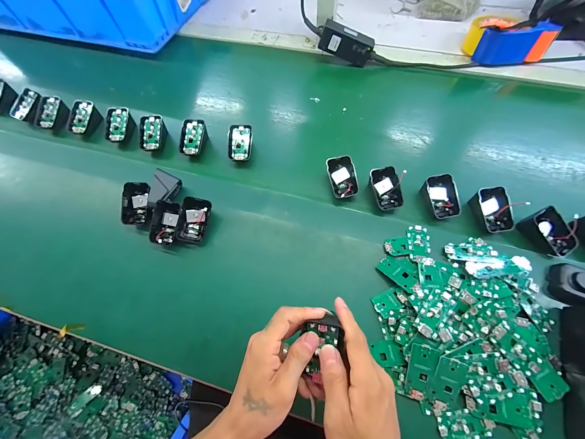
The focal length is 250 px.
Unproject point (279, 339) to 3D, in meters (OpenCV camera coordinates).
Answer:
(-0.012, 0.116, 0.247)

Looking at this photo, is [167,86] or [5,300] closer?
[5,300]

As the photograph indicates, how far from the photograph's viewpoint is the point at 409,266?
14.76 inches

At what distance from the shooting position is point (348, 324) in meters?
0.255

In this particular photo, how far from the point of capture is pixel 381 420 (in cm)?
22.1

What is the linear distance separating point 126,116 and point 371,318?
58.6cm

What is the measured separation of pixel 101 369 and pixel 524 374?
0.893 meters

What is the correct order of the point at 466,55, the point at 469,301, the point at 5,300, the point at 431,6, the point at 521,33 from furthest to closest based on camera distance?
the point at 431,6
the point at 466,55
the point at 521,33
the point at 5,300
the point at 469,301

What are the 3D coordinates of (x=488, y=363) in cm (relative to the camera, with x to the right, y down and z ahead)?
(23.9, 17.5, 31.1)

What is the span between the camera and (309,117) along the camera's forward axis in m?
0.532

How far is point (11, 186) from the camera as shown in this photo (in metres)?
0.481

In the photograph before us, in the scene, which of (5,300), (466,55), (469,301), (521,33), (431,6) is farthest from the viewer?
(431,6)

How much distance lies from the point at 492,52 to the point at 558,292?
1.663ft

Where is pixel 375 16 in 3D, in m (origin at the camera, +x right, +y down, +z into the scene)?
(0.220, -0.540, 0.677)

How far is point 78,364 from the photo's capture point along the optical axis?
665 mm

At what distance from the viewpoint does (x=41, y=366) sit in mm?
654

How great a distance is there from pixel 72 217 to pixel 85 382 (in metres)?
0.492

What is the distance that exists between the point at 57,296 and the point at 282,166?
427 mm

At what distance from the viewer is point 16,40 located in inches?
30.54

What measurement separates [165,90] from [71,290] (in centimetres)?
58.1

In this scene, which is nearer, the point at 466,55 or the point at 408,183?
the point at 408,183

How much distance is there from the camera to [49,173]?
0.468 meters

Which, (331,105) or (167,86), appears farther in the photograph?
(167,86)
